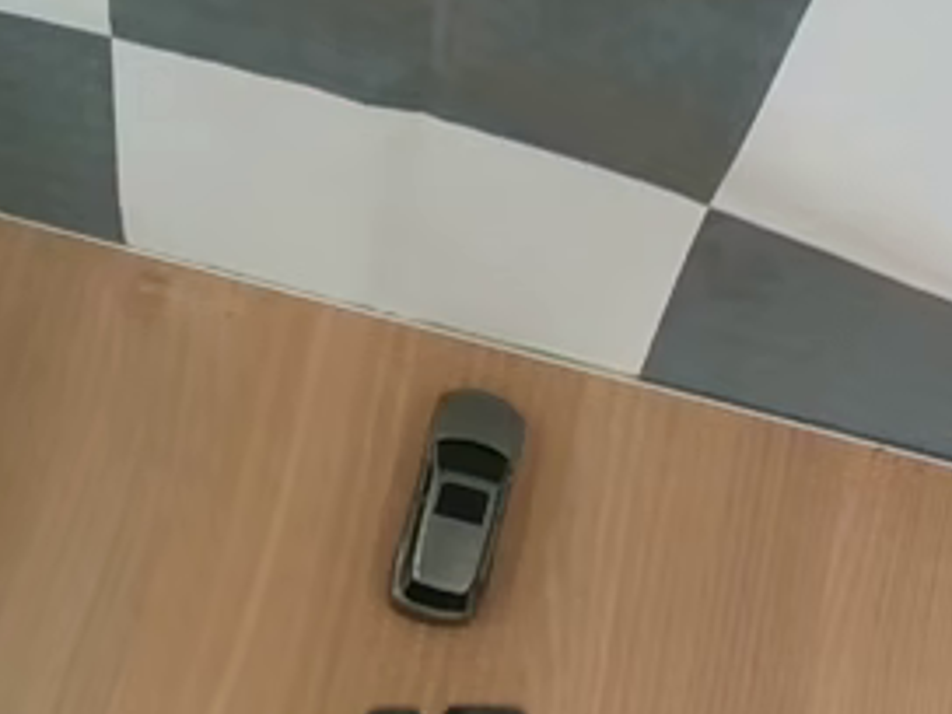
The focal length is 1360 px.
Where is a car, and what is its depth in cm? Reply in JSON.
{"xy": [474, 442], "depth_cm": 38.3}
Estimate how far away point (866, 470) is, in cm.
41.9
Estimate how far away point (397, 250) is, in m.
0.39
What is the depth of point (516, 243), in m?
0.38
